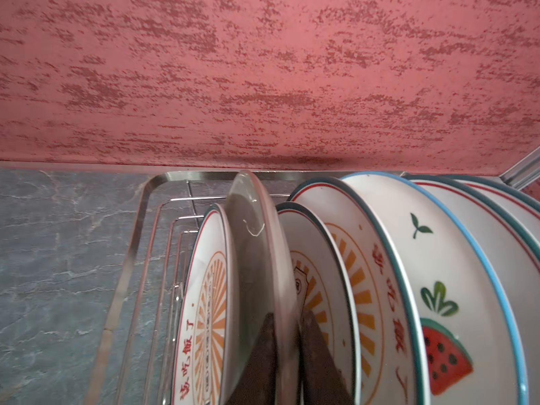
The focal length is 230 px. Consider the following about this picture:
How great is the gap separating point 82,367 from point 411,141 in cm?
51.8

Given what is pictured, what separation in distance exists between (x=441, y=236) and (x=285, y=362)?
109mm

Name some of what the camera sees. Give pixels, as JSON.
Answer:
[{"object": "rack", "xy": [133, 245]}]

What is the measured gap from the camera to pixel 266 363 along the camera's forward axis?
6.9 centimetres

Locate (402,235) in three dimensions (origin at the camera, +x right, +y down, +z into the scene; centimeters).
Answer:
(9.1, 2.1, 15.0)

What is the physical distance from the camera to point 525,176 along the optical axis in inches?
17.23

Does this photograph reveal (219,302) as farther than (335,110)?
No

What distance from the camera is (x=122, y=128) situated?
1.121ft

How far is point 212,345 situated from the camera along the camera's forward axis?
0.179 meters

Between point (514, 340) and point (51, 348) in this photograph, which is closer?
point (514, 340)

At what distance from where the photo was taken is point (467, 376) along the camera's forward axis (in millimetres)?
110

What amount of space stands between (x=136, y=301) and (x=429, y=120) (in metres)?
0.465

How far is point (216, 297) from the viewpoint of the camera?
0.187 m

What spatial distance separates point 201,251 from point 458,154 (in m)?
0.486

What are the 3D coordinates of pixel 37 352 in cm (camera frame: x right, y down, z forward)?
(-23.0, 14.0, 24.8)

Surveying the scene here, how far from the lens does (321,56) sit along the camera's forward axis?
10.34 inches

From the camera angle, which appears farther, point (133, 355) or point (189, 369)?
point (133, 355)

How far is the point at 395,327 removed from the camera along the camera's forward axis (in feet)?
0.355
